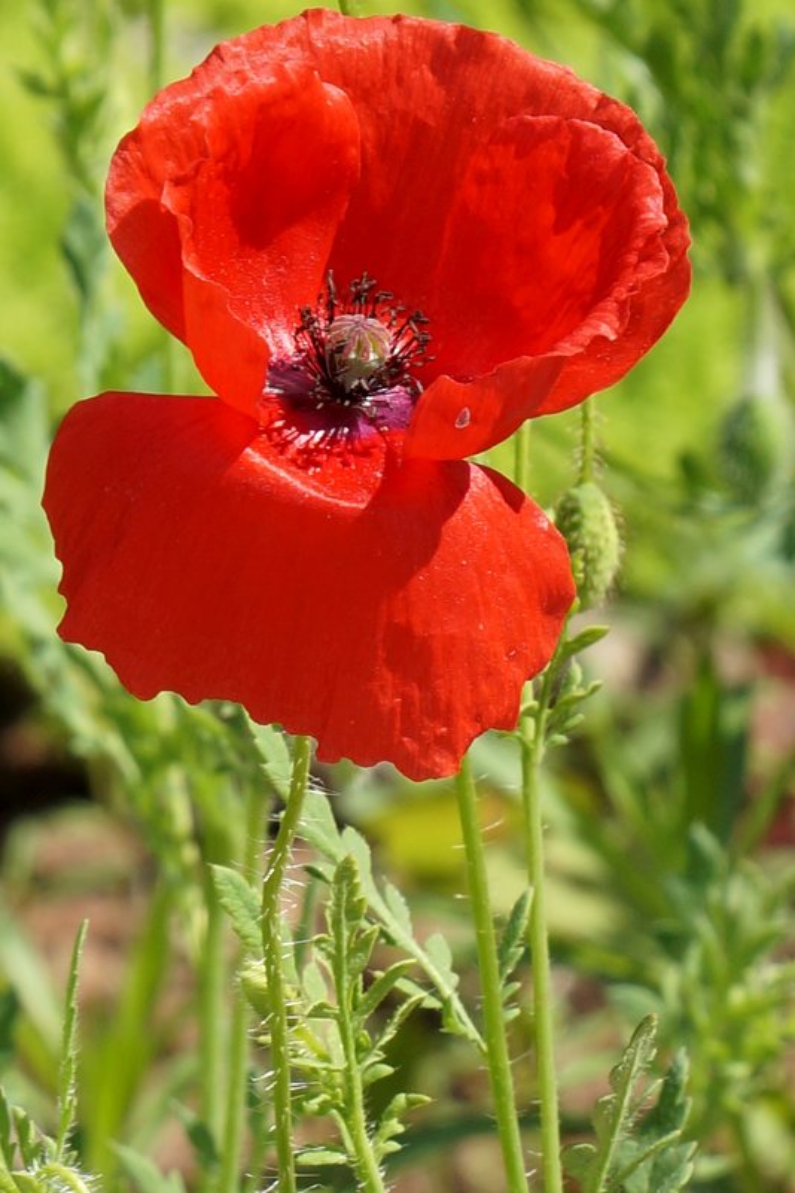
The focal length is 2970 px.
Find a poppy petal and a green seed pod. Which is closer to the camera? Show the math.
Poppy petal: at (304, 577), depth ~ 35.9 cm
Green seed pod: at (590, 541), depth ~ 40.5 cm
Compare the depths: 35.9 < 40.5
Closer: poppy petal
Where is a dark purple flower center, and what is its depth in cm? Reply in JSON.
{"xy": [355, 361], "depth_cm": 40.8}
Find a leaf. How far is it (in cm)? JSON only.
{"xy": [70, 1050], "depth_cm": 36.8}
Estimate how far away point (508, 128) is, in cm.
39.0
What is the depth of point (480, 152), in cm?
39.6
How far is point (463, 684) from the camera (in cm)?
36.2
